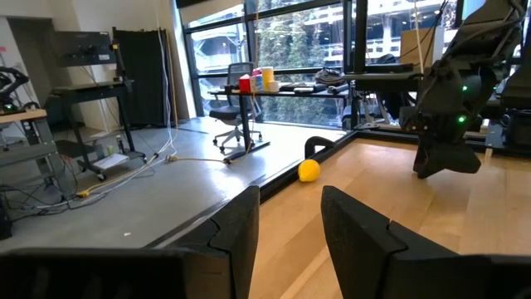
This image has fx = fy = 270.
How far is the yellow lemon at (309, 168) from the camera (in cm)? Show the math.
Physical span: about 4.3 cm
Endpoints: (309, 159), (309, 181)
Apparent span = 181 - 159 = 22 px
Distance = focal length * physical span / apparent span = 270 * 4.3 / 22 = 52.8 cm
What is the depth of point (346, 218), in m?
0.080
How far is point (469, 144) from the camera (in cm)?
61.3
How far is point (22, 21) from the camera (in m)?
3.341
